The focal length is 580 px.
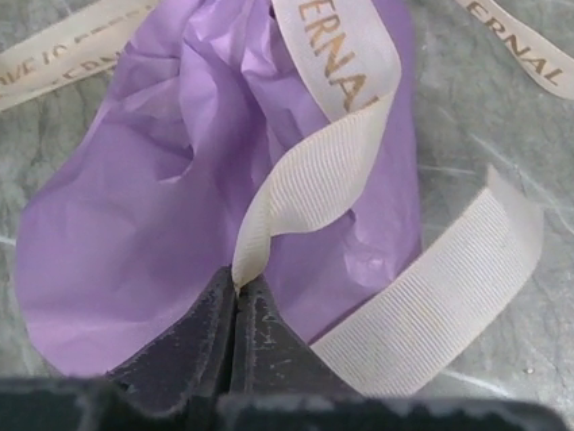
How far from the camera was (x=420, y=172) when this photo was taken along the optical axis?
0.231 meters

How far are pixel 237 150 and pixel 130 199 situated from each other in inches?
1.40

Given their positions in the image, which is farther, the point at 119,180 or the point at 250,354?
the point at 119,180

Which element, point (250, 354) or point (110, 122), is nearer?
point (250, 354)

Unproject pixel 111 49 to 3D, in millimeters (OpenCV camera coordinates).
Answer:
(-72, -68, 237)

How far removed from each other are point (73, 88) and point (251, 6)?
0.352 ft

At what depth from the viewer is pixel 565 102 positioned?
22.7cm

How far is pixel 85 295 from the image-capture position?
0.189 m

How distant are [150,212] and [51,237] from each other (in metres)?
0.038

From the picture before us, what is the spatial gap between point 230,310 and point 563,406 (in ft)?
0.556

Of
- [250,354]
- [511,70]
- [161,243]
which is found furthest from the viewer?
[511,70]

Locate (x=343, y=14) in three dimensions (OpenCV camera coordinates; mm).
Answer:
(16, -56, 163)

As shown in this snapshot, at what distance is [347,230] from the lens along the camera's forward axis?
0.155 m

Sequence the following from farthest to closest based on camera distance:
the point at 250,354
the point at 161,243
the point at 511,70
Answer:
the point at 511,70
the point at 161,243
the point at 250,354

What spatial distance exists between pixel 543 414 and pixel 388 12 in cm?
15.2

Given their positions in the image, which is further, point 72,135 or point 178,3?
point 72,135

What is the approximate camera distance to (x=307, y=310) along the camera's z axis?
0.516ft

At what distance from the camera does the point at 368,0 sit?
16.5 centimetres

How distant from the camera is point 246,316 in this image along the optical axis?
0.107 metres

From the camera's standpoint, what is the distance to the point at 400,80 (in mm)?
165

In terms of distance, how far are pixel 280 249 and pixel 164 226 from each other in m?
0.040

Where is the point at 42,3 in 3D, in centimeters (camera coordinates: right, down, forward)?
(-10.6, -9.2, 24.8)

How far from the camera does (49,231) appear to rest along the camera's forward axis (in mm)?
187
